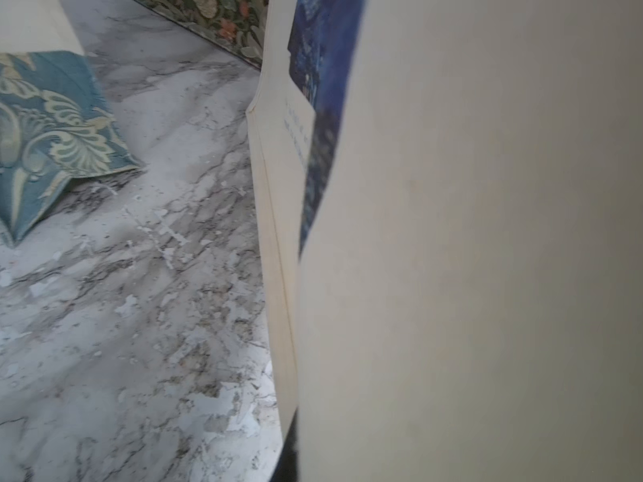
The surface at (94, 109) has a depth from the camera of 7.9in.
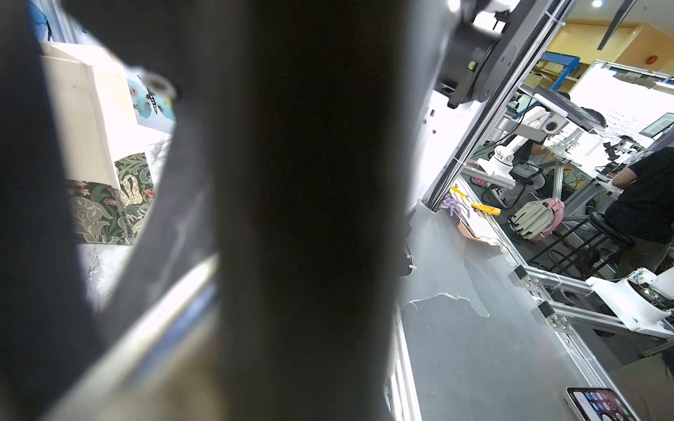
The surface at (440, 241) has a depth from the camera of 26.5in.
